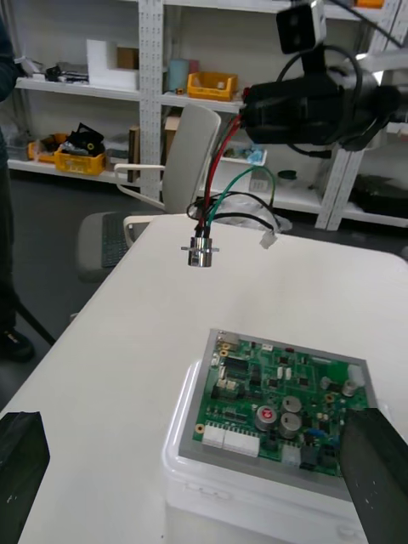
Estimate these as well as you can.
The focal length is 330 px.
1. Tell me if the surface at (x=54, y=25) is nearer to the camera than 2.1 m. Format: JSON
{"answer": false}
2. Tell me if the round metal socket at (x=202, y=252) is nearer to the camera than 0.15 m. Format: JSON
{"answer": false}
3. Tell me if the surface at (x=25, y=57) is nearer to the camera than 1.1 m. Format: JSON
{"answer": false}
4. Tell me if the surface at (x=75, y=120) is nearer to the camera than 2 m. Format: JSON
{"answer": false}
5. Tell me if the surface at (x=167, y=77) is nearer to the camera than 1.1 m. Format: JSON
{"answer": false}
